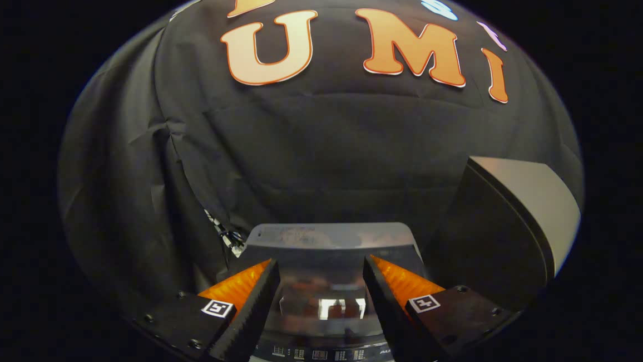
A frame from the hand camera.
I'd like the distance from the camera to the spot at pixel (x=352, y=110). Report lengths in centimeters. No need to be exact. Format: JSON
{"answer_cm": 52}
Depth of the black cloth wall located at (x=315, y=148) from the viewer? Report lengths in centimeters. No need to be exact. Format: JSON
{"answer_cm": 61}
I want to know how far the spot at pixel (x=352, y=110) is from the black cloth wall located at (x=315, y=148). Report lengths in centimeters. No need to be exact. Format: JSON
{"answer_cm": 19}
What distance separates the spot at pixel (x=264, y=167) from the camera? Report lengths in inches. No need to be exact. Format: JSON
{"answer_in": 26}
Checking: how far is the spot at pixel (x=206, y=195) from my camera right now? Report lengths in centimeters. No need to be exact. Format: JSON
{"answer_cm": 65}
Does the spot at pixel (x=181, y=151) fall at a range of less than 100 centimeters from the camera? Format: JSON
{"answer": true}
